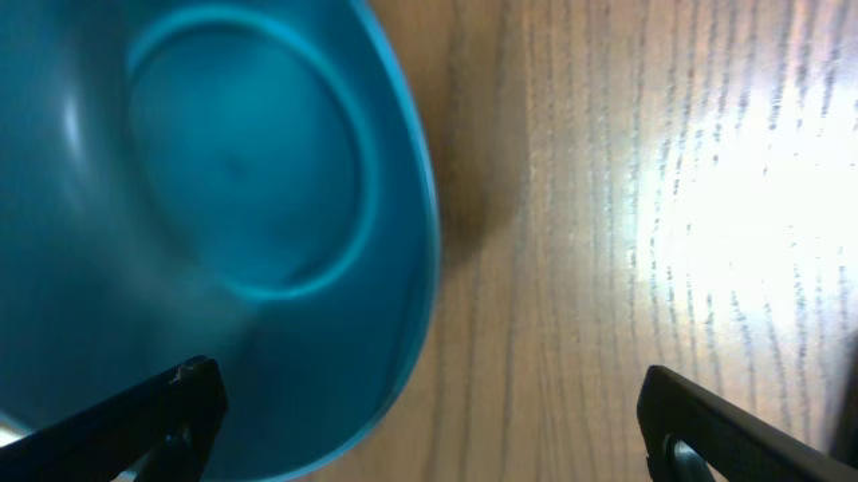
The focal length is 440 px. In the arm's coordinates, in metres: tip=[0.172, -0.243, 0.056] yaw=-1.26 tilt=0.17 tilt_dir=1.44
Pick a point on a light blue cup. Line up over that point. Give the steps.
Light blue cup: at (219, 212)
Going straight down, the gripper lands at: (455, 270)
Offset right in the picture ≈ -0.092 m
Offset up in the picture ≈ 0.018 m
Picture right, in the arm's axes = (cos(yaw), sin(yaw)) = (cos(-1.26), sin(-1.26)) = (0.306, -0.952)
Picture up, in the arm's axes = (-sin(yaw), cos(yaw)) = (0.952, 0.306)
Move = offset right * picture right + offset up * picture up = -0.092 * (0.306, -0.952) + 0.018 * (0.952, 0.306) = (-0.011, 0.093) m
Goal = tip + move = (0.172, -0.243) + (-0.011, 0.093) = (0.161, -0.150) m
Distance to move = sqrt((-0.011)^2 + 0.093^2) = 0.094 m
Already lined up (within 0.02 m)? 0.094 >= 0.02, so no
